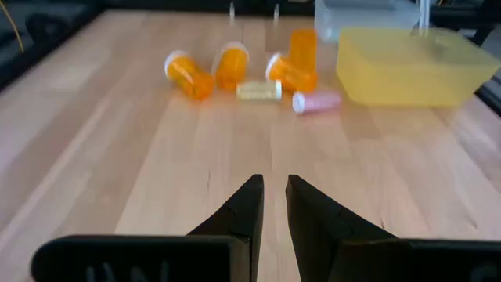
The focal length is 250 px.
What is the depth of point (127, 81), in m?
0.40
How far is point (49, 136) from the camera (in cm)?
30.0
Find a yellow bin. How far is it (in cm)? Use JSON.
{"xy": [404, 67], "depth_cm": 31.8}
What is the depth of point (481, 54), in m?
0.34
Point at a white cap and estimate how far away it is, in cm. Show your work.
Position in the image: (298, 98)
Opposite edges: (298, 92), (298, 113)
Apparent span = 113 − 92 = 21 px
True span ≈ 2.9 cm
Distance from the camera = focal length × true span / apparent span = 250 × 2.9 / 21 = 34.5 cm
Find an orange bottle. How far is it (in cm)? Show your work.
Position in the image: (192, 78)
Opposite edges: (167, 57), (209, 94)
Apparent span = √((209 − 167)² + (94 − 57)²) = 56 px
True span ≈ 8.2 cm
Distance from the camera = focal length × true span / apparent span = 250 × 8.2 / 56 = 36.6 cm
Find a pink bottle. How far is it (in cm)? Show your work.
Position in the image: (318, 101)
Opposite edges: (292, 102), (340, 102)
Apparent span = 340 − 292 = 48 px
True span ≈ 6.8 cm
Distance from the camera = focal length × true span / apparent span = 250 × 6.8 / 48 = 35.4 cm
